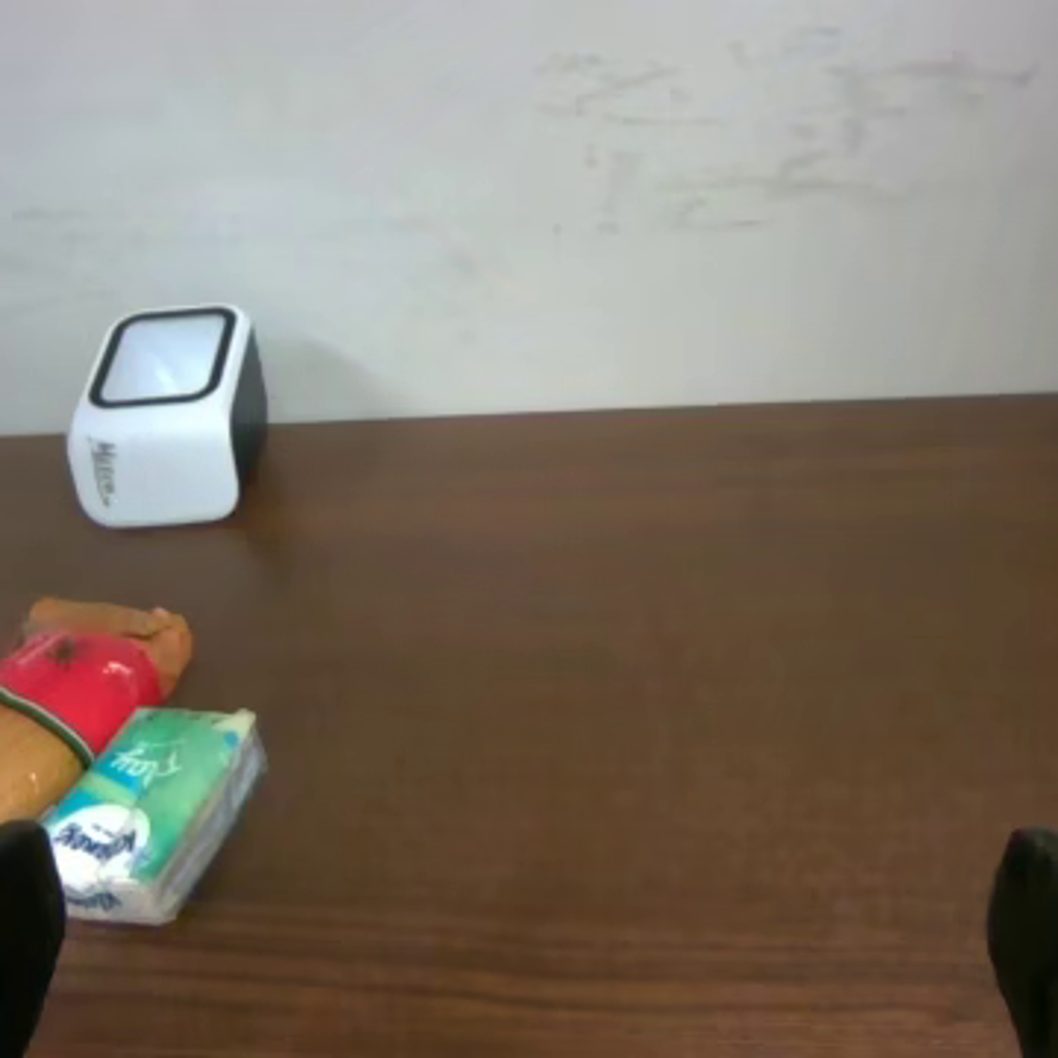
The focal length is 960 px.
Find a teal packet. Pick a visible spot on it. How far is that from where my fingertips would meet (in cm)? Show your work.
Where the fingertips would meet: pixel (518, 875), depth ~ 9.5 cm
Teal packet: pixel (139, 824), depth ~ 29.9 cm
Forward = object depth - fingertip depth = 29.9 - 9.5 = 20.4 cm
Right of the fingertips ~ -12.0 cm
Down from the fingertips ~ 5.9 cm
Straight-line distance = sqrt(forward**2 + right**2 + down**2) = sqrt(20.4**2 + (-12.0)**2 + 5.9**2) = 24.4 cm
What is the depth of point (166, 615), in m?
0.396
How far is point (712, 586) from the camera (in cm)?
44.5
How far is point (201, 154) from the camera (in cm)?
56.9
